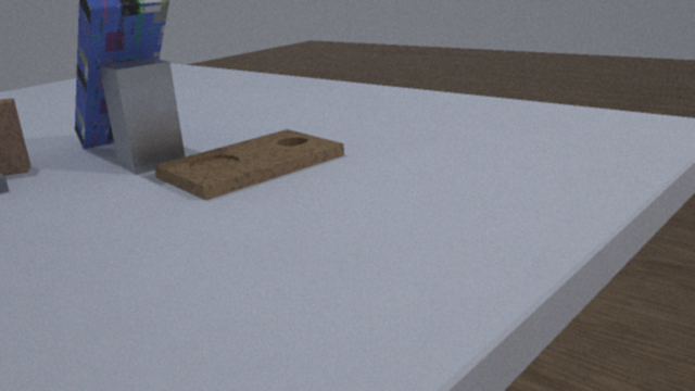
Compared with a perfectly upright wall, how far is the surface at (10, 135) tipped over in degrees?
0 deg

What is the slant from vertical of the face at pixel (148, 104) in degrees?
0 deg

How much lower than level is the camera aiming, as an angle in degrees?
21 deg

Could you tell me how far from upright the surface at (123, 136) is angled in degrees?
1 deg

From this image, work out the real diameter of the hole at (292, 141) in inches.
1.0 in

